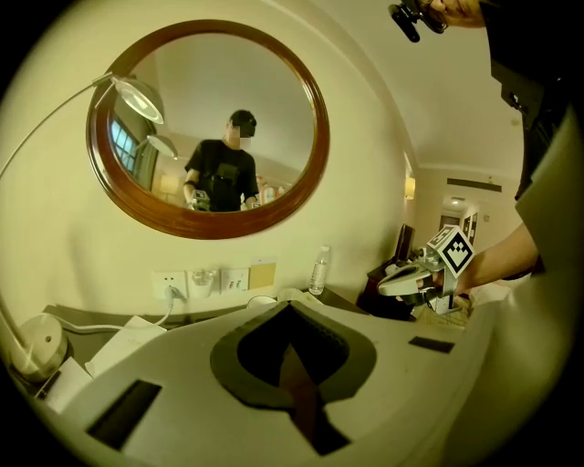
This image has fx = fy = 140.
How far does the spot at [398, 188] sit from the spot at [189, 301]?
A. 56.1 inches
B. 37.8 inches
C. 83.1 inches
C
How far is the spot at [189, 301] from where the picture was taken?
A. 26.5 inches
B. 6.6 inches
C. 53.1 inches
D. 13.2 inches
D
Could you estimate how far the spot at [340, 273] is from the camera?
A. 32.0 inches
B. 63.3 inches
A
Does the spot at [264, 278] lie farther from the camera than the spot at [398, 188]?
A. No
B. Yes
A
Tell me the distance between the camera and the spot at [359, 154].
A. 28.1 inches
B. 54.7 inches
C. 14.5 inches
A
